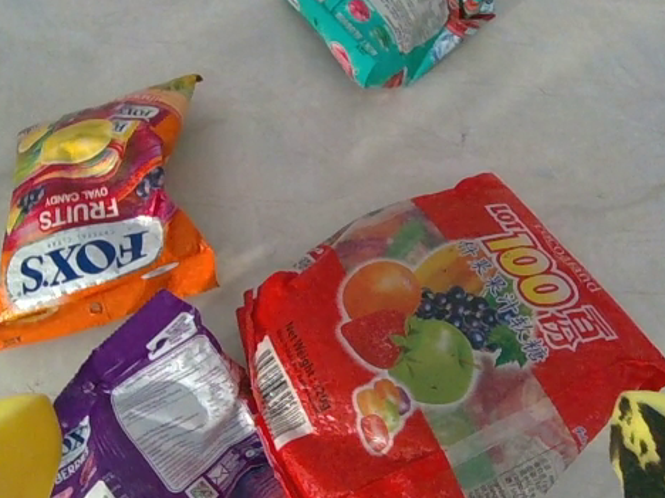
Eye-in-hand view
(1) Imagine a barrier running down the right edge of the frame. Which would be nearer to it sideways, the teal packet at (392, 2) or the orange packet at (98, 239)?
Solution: the teal packet
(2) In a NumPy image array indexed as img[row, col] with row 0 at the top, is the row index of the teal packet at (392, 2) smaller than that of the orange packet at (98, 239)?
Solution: yes
